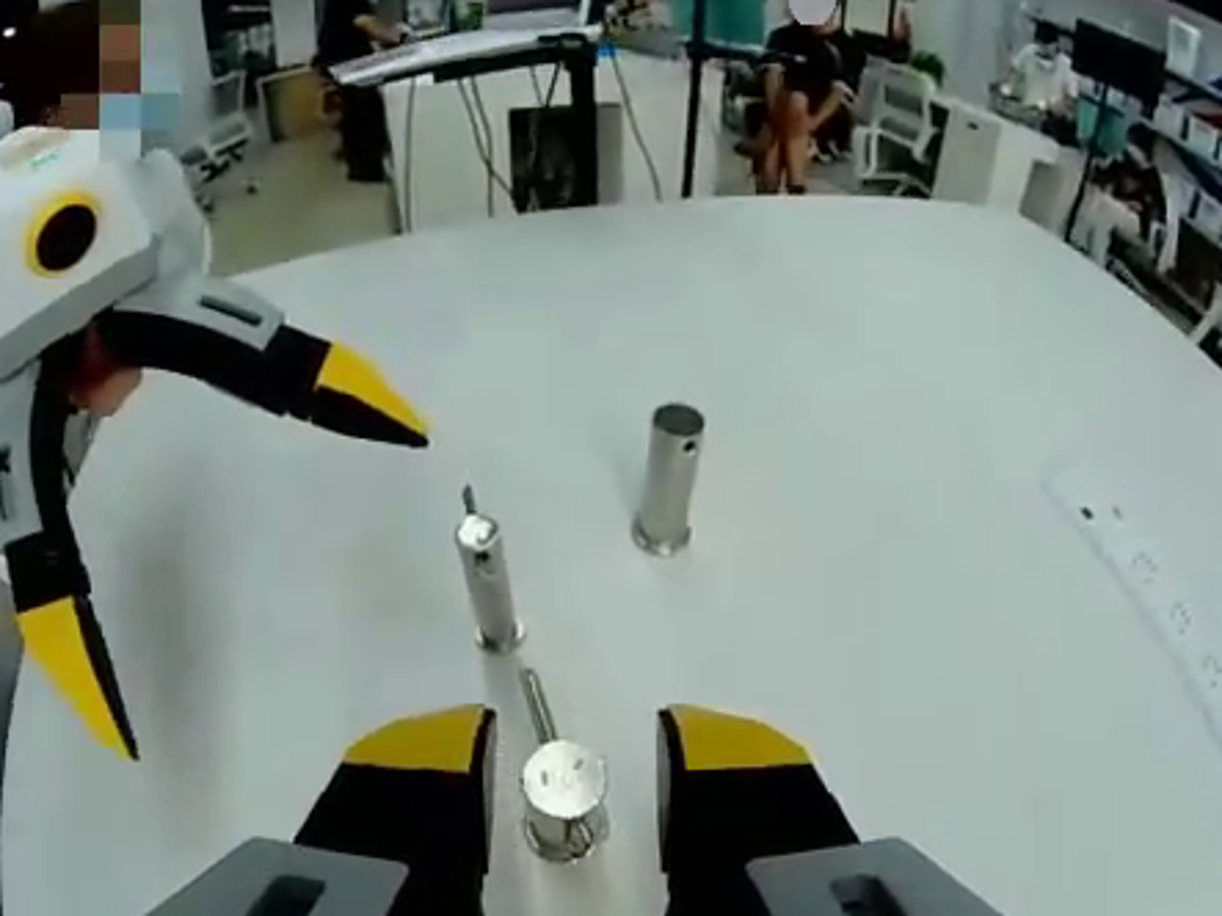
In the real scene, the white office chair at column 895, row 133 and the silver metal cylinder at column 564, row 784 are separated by 395.9 cm, point to point.
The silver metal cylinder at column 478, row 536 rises 6.4 cm from the work surface.
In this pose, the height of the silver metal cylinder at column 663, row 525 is 6.4 cm.
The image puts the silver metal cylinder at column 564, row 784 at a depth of 11.5 cm.
